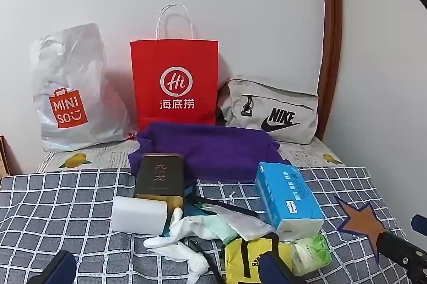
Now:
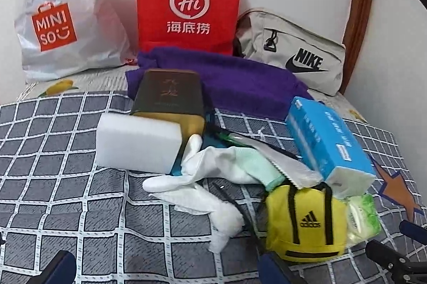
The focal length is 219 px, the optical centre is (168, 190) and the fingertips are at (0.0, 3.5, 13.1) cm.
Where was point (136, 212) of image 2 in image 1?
[140, 261]
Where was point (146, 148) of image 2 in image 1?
[144, 220]
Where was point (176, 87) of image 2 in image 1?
[164, 172]
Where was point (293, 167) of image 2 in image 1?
[246, 225]
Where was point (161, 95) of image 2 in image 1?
[153, 180]
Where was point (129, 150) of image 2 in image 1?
[133, 222]
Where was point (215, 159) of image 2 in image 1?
[189, 225]
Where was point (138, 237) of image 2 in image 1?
[141, 276]
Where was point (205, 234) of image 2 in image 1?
[184, 273]
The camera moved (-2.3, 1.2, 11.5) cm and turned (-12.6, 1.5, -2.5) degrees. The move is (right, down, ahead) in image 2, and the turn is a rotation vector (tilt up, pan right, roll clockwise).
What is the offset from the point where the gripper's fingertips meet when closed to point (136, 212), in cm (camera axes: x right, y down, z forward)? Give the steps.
Match in image 1: (140, 261)
Lens distortion: small
Corrected for the turn = (140, 261) rotated by (12.6, -1.5, 2.5) degrees = (134, 209)
Parallax in y = 209 - 212 = -3 px, too small to triangulate
Depth: about 20.5 cm
Right of the camera = (x - centre x) * depth / focal length = (136 - 168) * 20.5 / 219 = -3.0 cm
Down from the camera = (y - centre y) * depth / focal length = (212 - 190) * 20.5 / 219 = 2.1 cm
From the fingertips = (right, down, depth) - fingertips = (-3.0, 2.1, 20.5) - (0.0, 3.5, 13.1) = (-3.0, -1.4, 7.4) cm
Would the fingertips close on that exact spot? no
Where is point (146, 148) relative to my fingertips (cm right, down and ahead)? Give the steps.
Match in image 1: (144, 220)
Lens distortion: too large to triangulate
Depth: about 20.8 cm
Right of the camera = (x - centre x) * depth / focal length = (146 - 168) * 20.8 / 219 = -2.1 cm
Down from the camera = (y - centre y) * depth / focal length = (148 - 190) * 20.8 / 219 = -4.0 cm
From the fingertips = (right, down, depth) - fingertips = (-2.1, -4.0, 20.8) - (0.0, 3.5, 13.1) = (-2.1, -7.5, 7.7) cm
Would the fingertips close on that exact spot? no
